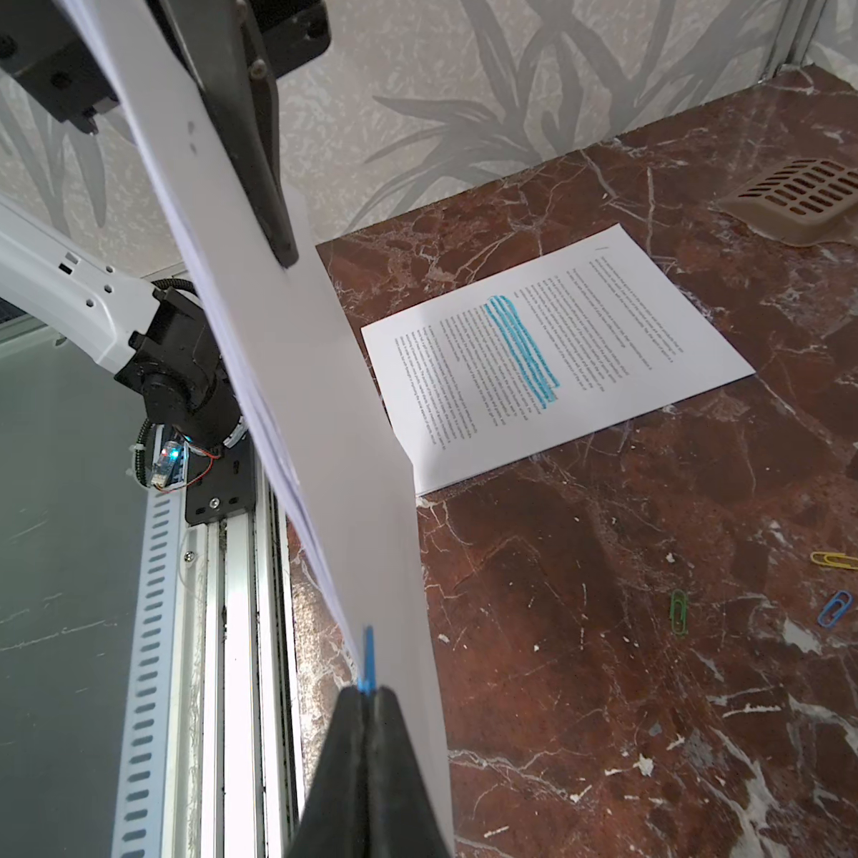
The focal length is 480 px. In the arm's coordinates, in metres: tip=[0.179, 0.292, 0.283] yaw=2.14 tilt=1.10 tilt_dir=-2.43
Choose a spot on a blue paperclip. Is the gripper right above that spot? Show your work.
Blue paperclip: at (368, 657)
Going straight down, the gripper lands at: (471, 772)
Error right in the picture ≈ 0.000 m
Error up in the picture ≈ 0.009 m
Picture right, in the arm's axes = (cos(yaw), sin(yaw)) = (cos(2.14), sin(2.14)) = (-0.539, 0.842)
Picture up, in the arm's axes = (-sin(yaw), cos(yaw)) = (-0.842, -0.539)
Move = error right × picture right + error up × picture up = 0.000 × (-0.539, 0.842) + 0.009 × (-0.842, -0.539) = (-0.008, -0.005) m
Goal = tip + move = (0.179, 0.292) + (-0.008, -0.005) = (0.171, 0.287) m
Distance to move = √((-0.008)² + (-0.005)²) = 0.009 m
Lined up (within 0.02 m)? 0.009 < 0.02, so yes
